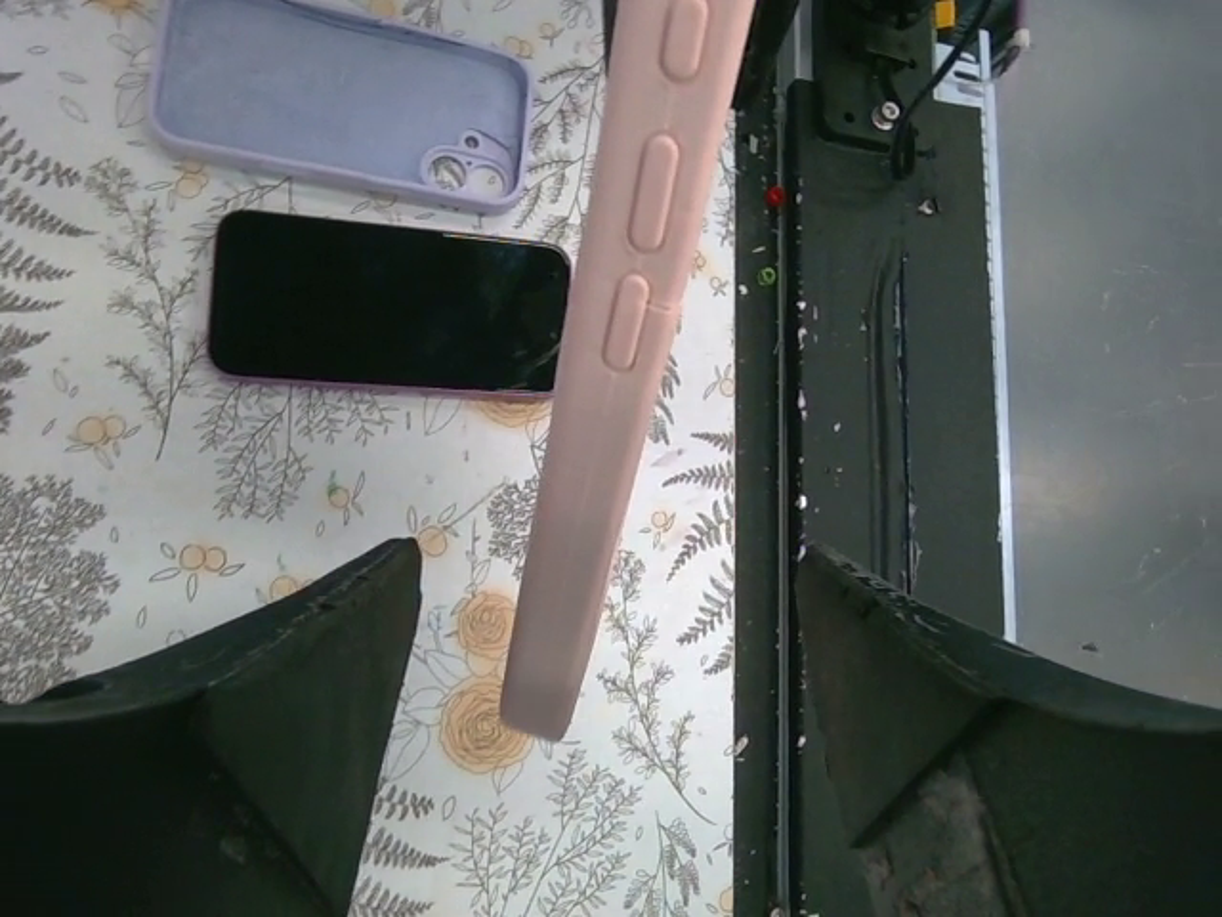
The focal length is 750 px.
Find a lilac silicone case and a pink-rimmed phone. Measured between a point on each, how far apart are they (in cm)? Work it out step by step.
Lilac silicone case: at (291, 86), depth ≈ 31.4 cm
Pink-rimmed phone: at (676, 48), depth ≈ 6.6 cm
Difference in the image plane ≈ 19.0 cm
Depth difference = 31.4 − 6.6 = 24.8 cm
Distance = √(difference in the image plane² + depth difference²) = √(19.0² + 24.8²) = 31.2 cm
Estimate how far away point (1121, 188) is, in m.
0.45
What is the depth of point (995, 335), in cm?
40.9
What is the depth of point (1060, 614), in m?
0.40
